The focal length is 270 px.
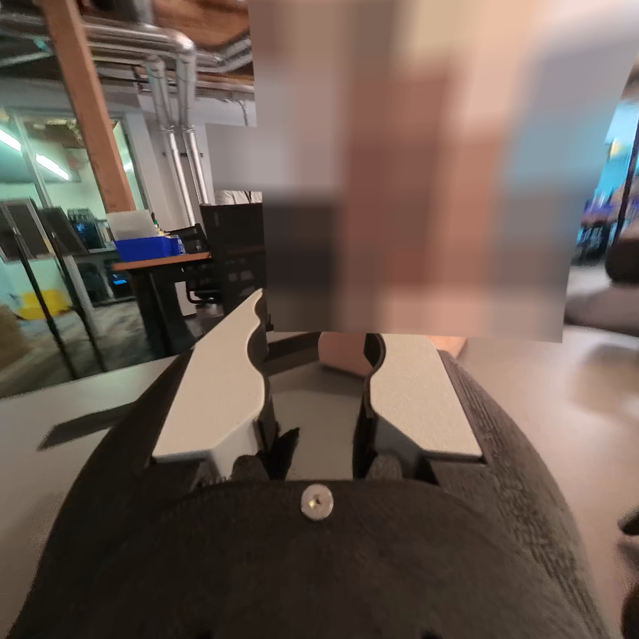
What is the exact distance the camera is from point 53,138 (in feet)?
9.574

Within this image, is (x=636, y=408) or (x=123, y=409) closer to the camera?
(x=636, y=408)

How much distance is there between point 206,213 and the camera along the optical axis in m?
0.826

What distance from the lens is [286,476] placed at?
0.195 metres

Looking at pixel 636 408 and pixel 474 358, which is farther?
pixel 474 358

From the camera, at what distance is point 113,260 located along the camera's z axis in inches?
188.18

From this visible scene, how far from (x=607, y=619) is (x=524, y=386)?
0.179 m

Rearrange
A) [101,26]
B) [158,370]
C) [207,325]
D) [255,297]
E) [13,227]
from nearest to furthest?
1. [255,297]
2. [158,370]
3. [207,325]
4. [13,227]
5. [101,26]

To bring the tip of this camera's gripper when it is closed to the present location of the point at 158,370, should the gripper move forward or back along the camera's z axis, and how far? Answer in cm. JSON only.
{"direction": "forward", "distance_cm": 25.8}

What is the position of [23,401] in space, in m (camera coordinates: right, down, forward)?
(-0.408, 0.113, 0.370)

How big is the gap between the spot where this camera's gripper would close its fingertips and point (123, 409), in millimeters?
307

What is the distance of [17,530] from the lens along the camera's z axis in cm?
18.3

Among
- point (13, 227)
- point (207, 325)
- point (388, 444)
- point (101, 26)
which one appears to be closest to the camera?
point (388, 444)

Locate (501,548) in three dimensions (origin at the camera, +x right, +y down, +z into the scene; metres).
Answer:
(0.030, 0.038, 0.045)

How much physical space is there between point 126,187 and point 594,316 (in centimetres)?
276.7

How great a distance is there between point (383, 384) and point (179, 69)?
11.778ft

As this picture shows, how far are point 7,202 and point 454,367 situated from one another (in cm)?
216.6

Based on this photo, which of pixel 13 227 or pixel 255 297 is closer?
pixel 255 297

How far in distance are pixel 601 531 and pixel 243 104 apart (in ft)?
16.882

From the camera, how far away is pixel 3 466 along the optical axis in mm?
247

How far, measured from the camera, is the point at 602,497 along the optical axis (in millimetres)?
153

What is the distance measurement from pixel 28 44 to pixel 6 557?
3804 mm

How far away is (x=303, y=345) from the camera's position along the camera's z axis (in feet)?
1.398

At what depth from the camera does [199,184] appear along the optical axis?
12.398 feet

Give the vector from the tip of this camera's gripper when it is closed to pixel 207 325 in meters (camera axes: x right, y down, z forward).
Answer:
(-0.282, 0.030, 0.521)

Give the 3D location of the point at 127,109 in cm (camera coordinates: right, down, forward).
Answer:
(-211.2, -230.6, 294.6)

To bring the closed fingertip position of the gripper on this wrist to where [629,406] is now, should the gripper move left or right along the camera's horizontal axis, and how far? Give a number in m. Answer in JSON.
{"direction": "right", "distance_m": 0.251}
